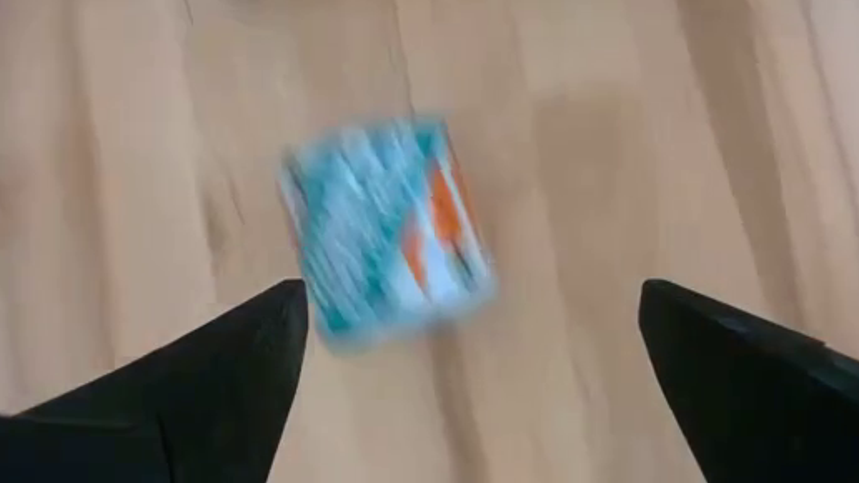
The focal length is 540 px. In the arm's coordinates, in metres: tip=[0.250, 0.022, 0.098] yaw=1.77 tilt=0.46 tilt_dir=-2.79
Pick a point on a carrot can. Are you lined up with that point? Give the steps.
Carrot can: at (392, 252)
Spot straight below the gripper: (479, 288)
Offset right in the image ≈ -0.024 m
Offset up in the image ≈ 0.010 m
Image right, in the arm's axes = (cos(yaw), sin(yaw)) = (cos(1.77), sin(1.77)) = (-0.198, 0.980)
Image up, in the arm's axes = (-sin(yaw), cos(yaw)) = (-0.980, -0.198)
Move = offset right × image right + offset up × image up = -0.024 × (-0.198, 0.980) + 0.010 × (-0.980, -0.198) = (-0.005, -0.025) m
Target = tip + move = (0.250, 0.022) + (-0.005, -0.025) = (0.245, -0.003) m
Distance to move = √((-0.005)² + (-0.025)²) = 0.025 m
Lined up (within 0.02 m)? 0.025 ≥ 0.02, so no
